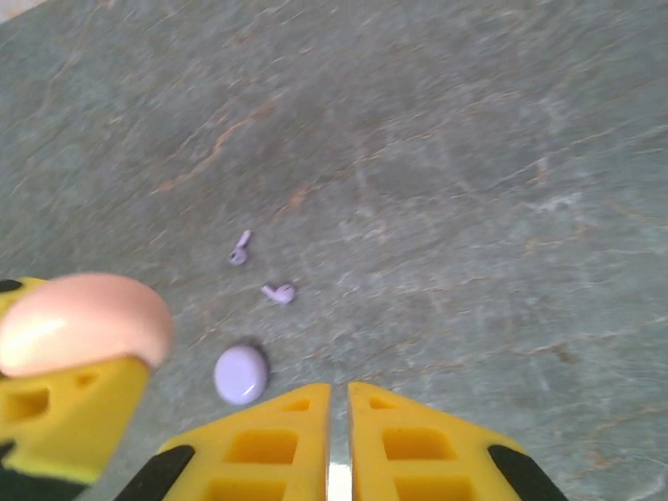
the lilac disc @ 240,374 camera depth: 343 millimetres
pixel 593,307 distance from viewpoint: 260 millimetres
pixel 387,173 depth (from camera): 330 millimetres
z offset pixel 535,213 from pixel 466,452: 219 millimetres
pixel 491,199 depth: 294 millimetres
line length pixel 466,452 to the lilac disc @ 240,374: 309 millimetres
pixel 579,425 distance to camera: 255 millimetres
